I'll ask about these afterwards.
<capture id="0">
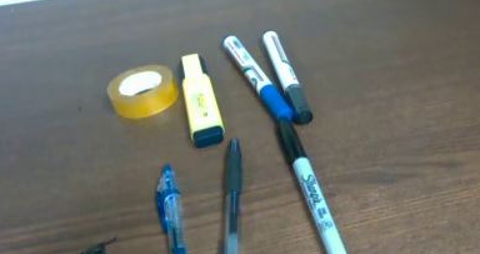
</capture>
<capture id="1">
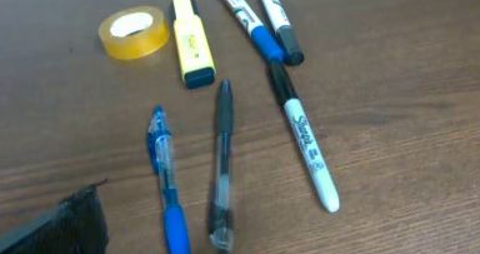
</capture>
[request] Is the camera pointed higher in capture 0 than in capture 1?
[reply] yes
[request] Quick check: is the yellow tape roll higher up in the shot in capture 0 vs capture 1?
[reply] no
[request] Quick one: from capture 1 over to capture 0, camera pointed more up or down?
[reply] up
